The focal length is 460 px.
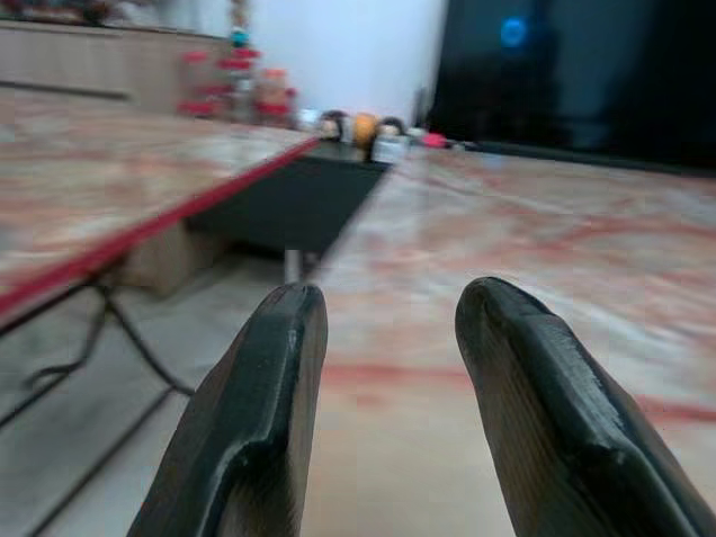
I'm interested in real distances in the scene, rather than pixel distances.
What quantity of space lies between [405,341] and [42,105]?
969 mm

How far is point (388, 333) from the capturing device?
295mm

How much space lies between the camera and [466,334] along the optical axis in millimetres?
100

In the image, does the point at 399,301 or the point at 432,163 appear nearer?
the point at 399,301

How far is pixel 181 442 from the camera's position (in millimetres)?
59

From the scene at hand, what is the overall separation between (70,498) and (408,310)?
906 mm

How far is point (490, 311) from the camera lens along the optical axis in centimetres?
8.6

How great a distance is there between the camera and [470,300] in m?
0.098

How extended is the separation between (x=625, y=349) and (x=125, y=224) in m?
0.431

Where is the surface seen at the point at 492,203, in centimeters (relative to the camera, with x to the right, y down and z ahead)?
(19.6, -9.5, 66.5)

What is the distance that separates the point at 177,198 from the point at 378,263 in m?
0.255

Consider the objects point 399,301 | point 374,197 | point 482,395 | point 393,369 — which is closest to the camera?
point 482,395

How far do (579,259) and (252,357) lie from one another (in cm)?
48.3

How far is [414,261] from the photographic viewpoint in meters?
0.418

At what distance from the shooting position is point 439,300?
351mm

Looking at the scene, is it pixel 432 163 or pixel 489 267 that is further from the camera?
pixel 432 163

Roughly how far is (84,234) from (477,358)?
1.287 feet

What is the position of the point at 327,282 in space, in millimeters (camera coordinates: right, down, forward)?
(-24, 11, 356)

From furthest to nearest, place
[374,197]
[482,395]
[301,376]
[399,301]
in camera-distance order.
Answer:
[374,197], [399,301], [482,395], [301,376]

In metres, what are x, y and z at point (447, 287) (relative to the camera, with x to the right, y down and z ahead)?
(0.073, 0.016, 0.373)

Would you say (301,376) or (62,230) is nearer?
(301,376)

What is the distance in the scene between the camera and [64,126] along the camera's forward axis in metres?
0.793

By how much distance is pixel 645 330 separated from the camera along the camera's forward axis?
0.342 metres
